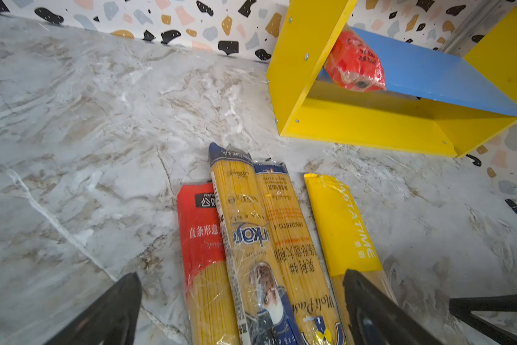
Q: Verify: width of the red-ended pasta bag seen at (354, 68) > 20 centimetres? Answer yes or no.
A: No.
